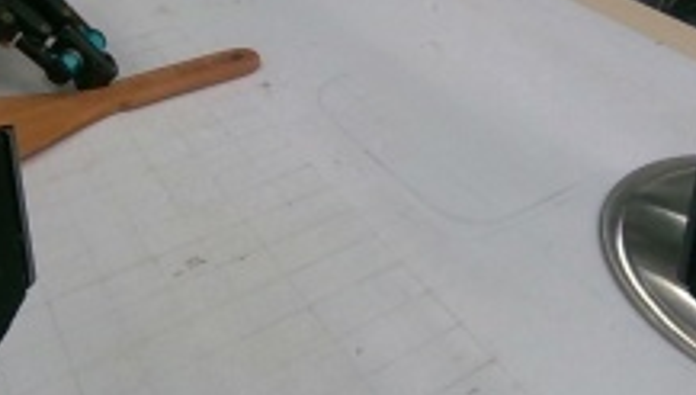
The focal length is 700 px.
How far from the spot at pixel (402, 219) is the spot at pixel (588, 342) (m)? 0.094
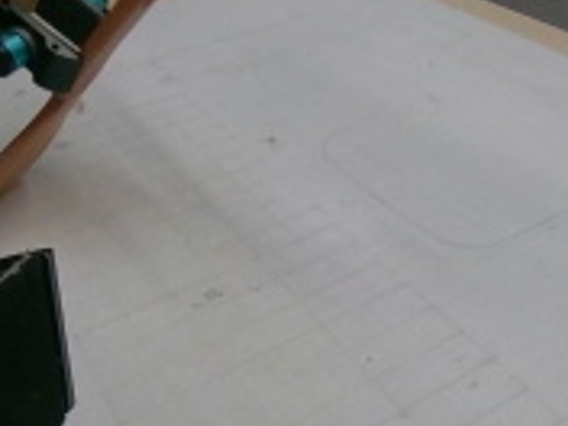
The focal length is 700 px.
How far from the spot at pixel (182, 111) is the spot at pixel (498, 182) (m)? 0.223
